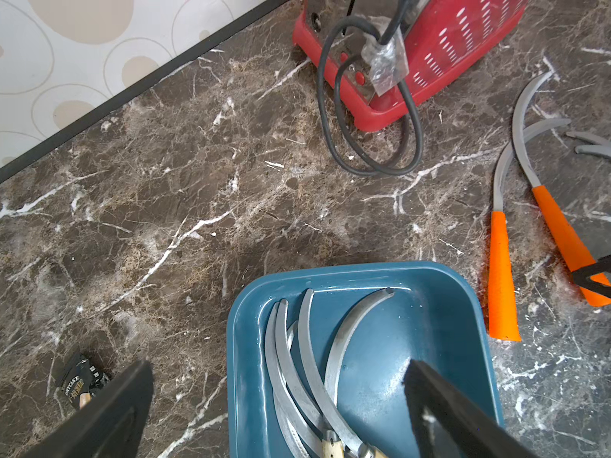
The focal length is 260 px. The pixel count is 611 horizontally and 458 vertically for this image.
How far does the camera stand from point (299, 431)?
28.6 centimetres

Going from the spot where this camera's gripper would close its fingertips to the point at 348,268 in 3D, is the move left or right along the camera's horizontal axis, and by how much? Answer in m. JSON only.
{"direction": "right", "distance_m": 0.052}

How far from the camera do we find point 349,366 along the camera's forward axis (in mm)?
310

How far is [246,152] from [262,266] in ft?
0.480

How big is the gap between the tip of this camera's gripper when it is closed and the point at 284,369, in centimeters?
21.9

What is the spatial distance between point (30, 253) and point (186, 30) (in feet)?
1.183

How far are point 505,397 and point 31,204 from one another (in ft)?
2.097

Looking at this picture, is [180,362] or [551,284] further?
[551,284]

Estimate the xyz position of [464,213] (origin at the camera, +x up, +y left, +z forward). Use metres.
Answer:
(0.019, -0.203, 0.355)

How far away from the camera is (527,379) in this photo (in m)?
0.332

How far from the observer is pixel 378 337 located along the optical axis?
1.046ft

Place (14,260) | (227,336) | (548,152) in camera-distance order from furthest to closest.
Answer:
1. (548,152)
2. (14,260)
3. (227,336)

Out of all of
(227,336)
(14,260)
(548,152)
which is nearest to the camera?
(227,336)

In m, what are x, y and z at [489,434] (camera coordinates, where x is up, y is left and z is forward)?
(-0.046, -0.044, 0.066)

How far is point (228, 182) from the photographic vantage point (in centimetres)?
33.5

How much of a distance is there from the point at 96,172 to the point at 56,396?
0.265 m

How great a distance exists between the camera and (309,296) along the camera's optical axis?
1.019 feet

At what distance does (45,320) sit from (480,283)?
1.794 feet

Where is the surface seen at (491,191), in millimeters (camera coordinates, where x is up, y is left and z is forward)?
(47, -240, 362)

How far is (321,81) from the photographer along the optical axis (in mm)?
254

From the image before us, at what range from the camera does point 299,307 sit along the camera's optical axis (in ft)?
1.033

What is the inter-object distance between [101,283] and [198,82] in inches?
11.27

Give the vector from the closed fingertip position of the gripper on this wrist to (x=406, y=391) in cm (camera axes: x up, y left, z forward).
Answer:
(-0.6, -4.7, 0.4)

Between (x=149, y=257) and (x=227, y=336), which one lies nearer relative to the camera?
(x=227, y=336)

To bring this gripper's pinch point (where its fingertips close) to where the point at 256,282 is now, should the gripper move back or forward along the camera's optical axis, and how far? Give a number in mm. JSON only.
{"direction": "forward", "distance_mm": 154}

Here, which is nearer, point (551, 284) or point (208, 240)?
point (208, 240)

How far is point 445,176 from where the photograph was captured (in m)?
0.360
